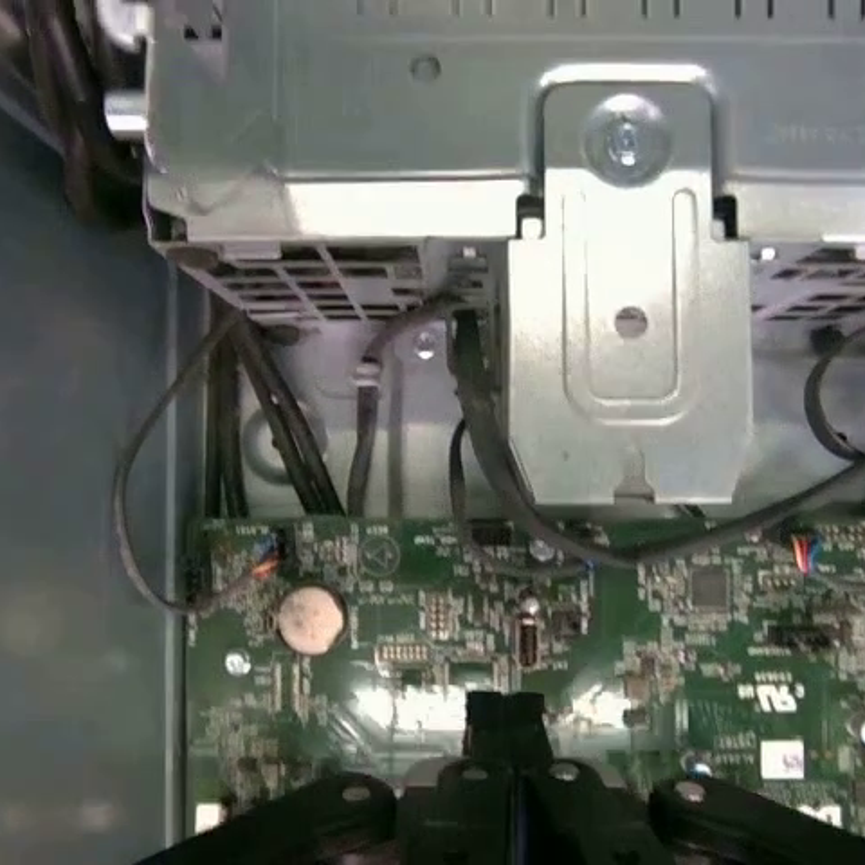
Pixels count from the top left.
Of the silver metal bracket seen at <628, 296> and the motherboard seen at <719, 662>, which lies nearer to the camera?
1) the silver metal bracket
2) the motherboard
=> 1
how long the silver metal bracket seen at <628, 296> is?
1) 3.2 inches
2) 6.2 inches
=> 1
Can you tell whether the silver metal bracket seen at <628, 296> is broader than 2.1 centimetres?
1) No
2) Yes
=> 2
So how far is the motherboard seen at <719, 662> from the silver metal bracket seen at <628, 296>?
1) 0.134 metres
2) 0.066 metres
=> 1
